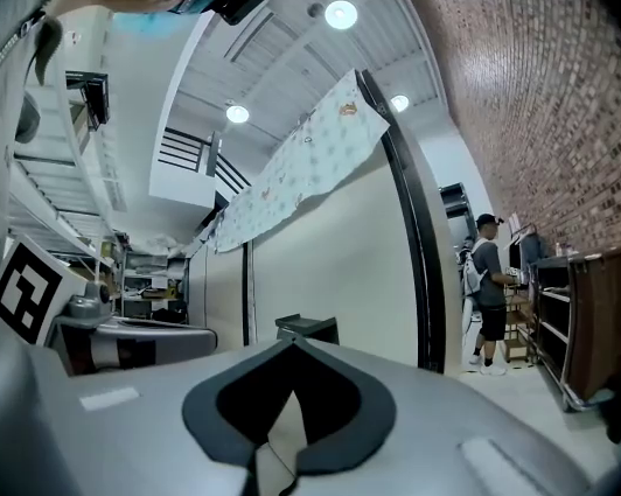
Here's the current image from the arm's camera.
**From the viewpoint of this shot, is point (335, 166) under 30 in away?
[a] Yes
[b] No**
[a]

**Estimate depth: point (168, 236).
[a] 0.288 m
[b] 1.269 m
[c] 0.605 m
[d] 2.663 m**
[d]

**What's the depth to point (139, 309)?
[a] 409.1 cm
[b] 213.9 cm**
[b]

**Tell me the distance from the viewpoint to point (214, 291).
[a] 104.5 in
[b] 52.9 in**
[b]

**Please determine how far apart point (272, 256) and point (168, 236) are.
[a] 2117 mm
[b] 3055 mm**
[b]

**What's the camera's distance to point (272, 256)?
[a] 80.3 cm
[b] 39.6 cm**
[a]

